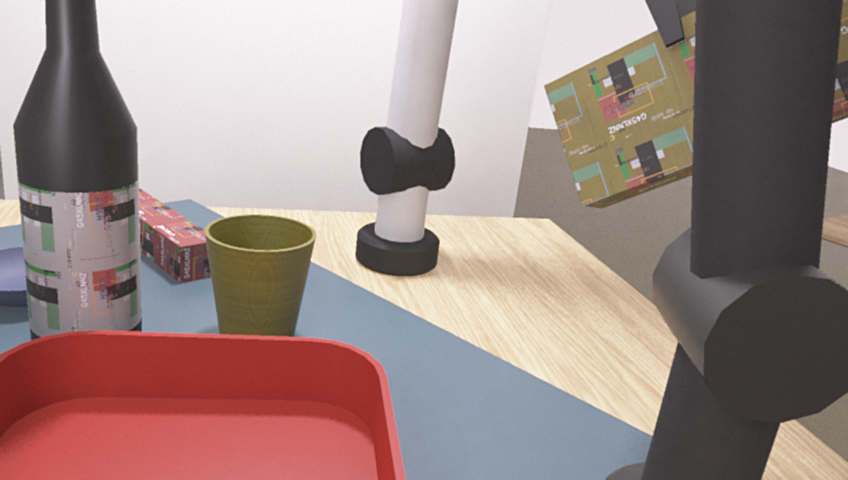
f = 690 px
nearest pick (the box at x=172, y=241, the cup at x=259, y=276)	the cup
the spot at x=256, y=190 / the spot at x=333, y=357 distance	63.5 cm
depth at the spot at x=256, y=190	108.7 cm
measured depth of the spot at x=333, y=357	50.6 cm
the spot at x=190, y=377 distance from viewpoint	49.9 cm
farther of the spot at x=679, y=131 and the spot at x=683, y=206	the spot at x=683, y=206
